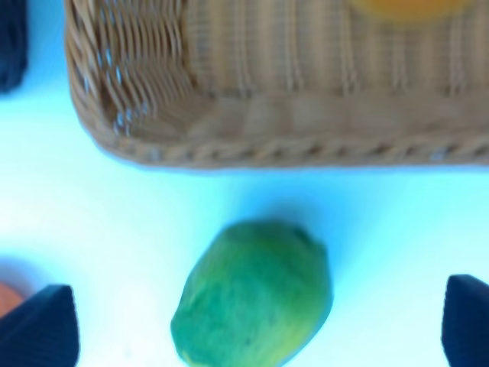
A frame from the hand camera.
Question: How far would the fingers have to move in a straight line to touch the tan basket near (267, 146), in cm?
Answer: 7.3

